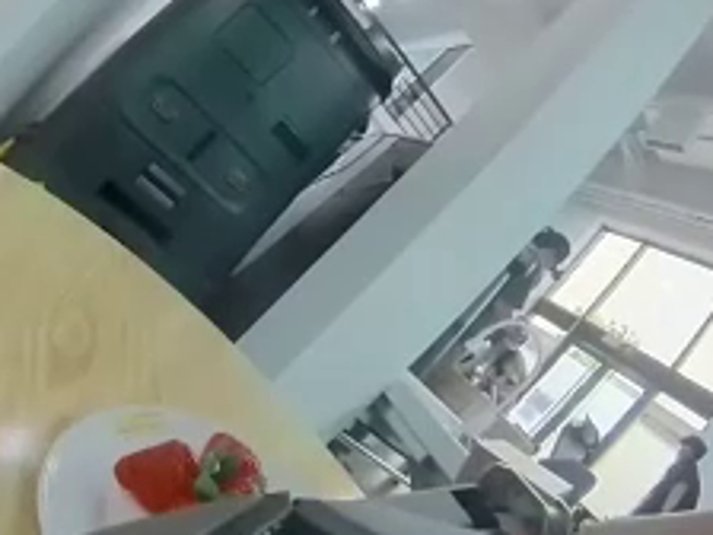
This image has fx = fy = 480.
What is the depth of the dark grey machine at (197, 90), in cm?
109.2
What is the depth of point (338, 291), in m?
0.906
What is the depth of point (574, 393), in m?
5.516
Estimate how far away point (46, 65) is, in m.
1.031
